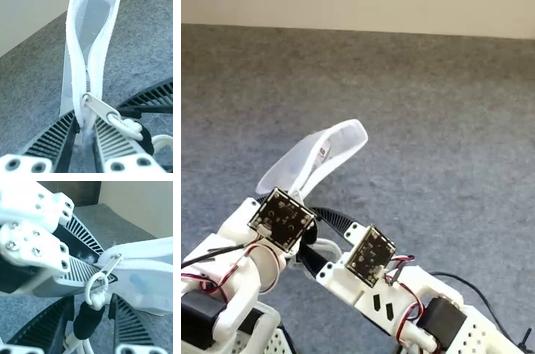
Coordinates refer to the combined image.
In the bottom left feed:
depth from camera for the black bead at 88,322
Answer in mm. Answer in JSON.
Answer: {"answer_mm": 118}
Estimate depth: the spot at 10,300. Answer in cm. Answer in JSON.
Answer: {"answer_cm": 28.6}
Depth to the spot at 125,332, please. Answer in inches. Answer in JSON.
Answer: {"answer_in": 3.3}
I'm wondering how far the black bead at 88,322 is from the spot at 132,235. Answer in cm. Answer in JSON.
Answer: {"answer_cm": 47.1}
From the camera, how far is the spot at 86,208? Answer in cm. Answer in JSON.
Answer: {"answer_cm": 69.8}
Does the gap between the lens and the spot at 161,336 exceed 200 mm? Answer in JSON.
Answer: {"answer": true}
